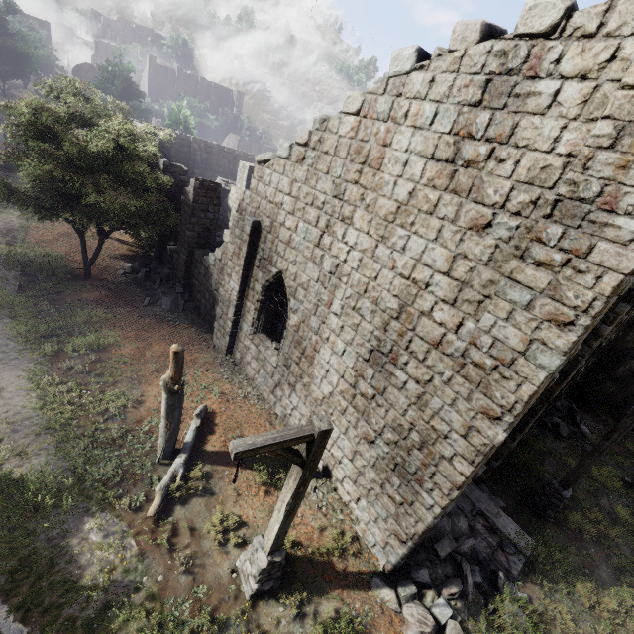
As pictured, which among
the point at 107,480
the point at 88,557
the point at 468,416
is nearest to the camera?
the point at 468,416

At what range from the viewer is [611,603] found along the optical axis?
852cm

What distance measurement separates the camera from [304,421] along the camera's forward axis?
10336mm

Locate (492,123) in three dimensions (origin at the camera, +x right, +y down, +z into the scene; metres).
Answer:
(3.01, -3.32, 5.43)

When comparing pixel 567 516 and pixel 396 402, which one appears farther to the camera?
pixel 567 516

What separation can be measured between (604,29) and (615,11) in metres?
0.18

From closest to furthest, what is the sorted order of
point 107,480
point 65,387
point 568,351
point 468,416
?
point 568,351, point 468,416, point 107,480, point 65,387

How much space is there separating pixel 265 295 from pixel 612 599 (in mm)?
13380

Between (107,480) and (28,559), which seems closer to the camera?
(28,559)

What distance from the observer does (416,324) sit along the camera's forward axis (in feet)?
22.9

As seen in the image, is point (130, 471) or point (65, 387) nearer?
point (130, 471)

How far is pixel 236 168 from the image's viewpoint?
2986 cm

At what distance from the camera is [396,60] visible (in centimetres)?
661

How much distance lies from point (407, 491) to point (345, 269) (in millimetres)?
5503

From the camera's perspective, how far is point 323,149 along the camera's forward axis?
854 cm

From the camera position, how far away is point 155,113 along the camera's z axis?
5556cm

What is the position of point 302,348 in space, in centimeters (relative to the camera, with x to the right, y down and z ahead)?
(-46, 100, 1011)

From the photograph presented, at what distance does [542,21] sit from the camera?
4.74m

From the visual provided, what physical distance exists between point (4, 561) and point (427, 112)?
12.0 m

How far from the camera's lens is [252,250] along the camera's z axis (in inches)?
458

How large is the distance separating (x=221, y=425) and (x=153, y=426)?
6.56ft

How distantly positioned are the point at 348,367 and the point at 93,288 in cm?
1376

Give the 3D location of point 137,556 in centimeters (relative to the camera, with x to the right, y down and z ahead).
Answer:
(-382, 508, 673)
